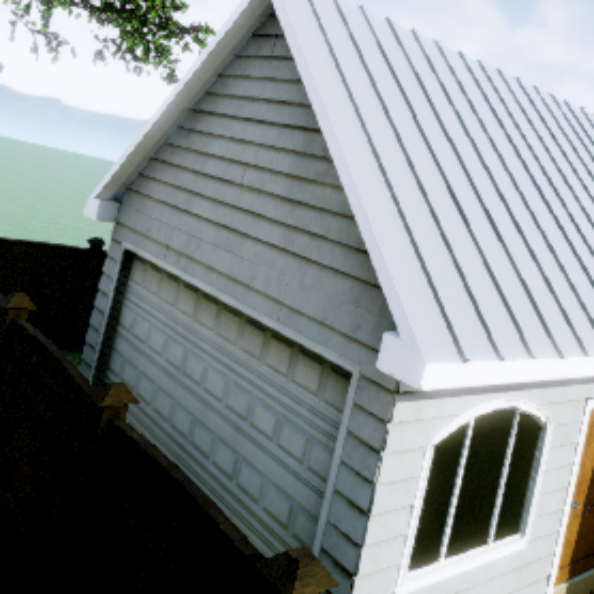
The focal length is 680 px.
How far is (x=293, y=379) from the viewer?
7073 millimetres

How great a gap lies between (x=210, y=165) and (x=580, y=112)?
6.80 meters

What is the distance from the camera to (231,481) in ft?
25.6

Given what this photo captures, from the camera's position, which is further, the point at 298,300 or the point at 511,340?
the point at 298,300

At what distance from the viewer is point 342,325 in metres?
6.33

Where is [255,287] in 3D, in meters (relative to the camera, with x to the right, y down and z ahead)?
(-0.39, -0.15, 7.46)

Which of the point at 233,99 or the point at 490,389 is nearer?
the point at 490,389

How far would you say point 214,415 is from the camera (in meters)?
8.15

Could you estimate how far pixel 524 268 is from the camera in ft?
22.4

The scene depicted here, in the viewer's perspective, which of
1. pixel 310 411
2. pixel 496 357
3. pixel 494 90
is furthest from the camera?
pixel 494 90

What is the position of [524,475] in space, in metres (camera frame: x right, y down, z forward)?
(2.42, 1.83, 7.39)

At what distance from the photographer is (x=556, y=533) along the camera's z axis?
26.3 feet

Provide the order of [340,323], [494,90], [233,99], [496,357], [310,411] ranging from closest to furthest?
[496,357]
[340,323]
[310,411]
[233,99]
[494,90]

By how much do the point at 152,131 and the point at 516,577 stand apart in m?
6.83

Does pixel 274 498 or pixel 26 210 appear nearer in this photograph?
pixel 274 498

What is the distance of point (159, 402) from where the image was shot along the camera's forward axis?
9158 millimetres

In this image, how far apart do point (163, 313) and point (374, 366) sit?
4050mm

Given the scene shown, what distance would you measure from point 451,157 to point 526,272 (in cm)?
151

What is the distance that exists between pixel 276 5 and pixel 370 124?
1.82 m

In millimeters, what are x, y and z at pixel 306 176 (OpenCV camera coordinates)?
(114, -1242, 6914)

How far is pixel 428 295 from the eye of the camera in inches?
221

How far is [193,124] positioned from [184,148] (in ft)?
1.11

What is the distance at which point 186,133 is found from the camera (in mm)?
9007
